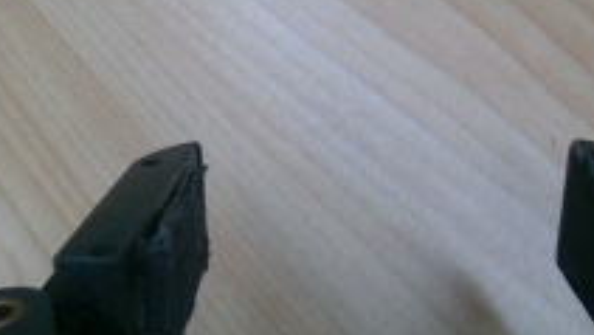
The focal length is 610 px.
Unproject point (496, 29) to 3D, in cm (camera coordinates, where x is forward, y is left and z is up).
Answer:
(14.9, -5.0, 3.4)

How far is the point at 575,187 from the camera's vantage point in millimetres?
89

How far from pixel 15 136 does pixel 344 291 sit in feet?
0.259

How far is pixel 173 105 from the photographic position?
0.140 meters

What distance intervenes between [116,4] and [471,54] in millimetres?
88

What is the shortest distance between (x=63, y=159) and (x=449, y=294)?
0.086 m

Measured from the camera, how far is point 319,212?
0.130 meters

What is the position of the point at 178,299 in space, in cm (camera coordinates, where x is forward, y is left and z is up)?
(8.1, 1.5, -1.7)

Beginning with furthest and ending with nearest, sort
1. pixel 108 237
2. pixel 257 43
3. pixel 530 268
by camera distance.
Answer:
pixel 257 43 > pixel 530 268 > pixel 108 237

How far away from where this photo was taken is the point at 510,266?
0.125 m

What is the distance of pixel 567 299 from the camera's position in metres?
0.122

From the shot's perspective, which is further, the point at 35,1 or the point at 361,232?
the point at 35,1

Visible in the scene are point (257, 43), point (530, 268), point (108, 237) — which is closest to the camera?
point (108, 237)

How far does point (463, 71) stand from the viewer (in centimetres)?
14.4

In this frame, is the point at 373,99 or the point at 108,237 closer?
the point at 108,237

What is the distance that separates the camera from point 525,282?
0.123m

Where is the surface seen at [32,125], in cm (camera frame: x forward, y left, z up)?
(13.8, 5.8, 0.9)

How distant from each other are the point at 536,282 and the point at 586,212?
1.63 inches

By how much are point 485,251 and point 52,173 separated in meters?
0.093

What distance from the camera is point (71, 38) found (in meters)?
0.147

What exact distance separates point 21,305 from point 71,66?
9.0 centimetres

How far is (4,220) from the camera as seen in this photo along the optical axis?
129 millimetres
